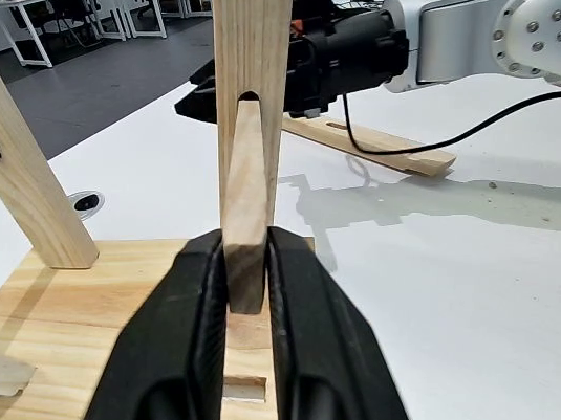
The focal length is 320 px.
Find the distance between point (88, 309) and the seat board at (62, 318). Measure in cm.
1.9cm

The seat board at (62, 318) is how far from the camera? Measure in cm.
22.3cm

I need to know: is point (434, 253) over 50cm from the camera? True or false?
false

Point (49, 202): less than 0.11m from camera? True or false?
false

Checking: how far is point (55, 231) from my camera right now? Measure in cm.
23.4cm

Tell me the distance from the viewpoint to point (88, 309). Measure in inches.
8.9in

